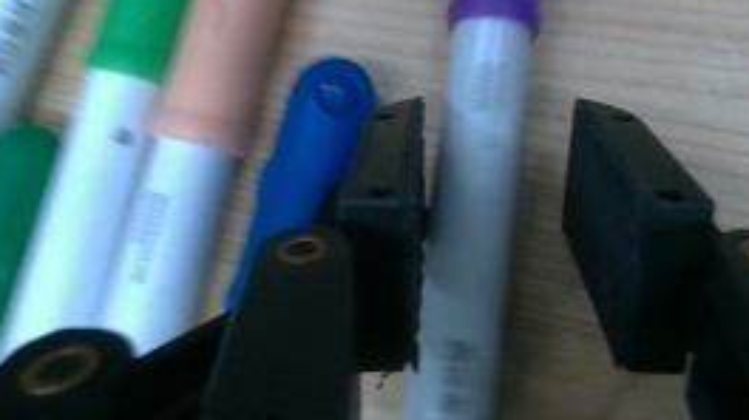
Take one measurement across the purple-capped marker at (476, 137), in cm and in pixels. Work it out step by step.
Actual size ≈ 1.3 cm
Edge pixels: (443, 134), (517, 142)
Apparent size = √((517 - 443)² + (142 - 134)²) = 74 px
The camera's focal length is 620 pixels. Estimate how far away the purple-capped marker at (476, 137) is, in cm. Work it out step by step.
Depth = focal length · actual size / apparent size = 620 · 1.3 / 74 = 10.9 cm
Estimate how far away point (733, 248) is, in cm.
7.0
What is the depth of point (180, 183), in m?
0.107
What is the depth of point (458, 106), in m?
0.109
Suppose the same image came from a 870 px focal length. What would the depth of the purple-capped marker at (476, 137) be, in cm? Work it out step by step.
Depth = focal length · actual size / apparent size = 870 · 1.3 / 74 = 15.3 cm
